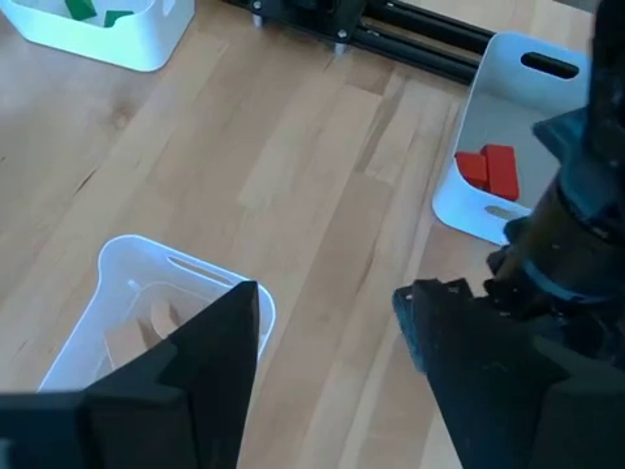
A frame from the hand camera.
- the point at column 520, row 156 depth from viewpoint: 45.7 cm
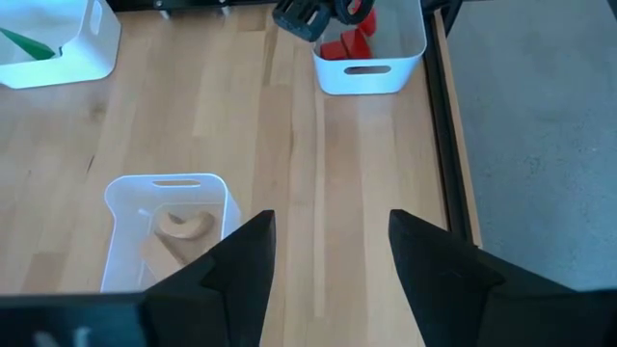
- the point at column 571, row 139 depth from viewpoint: 119.4 cm
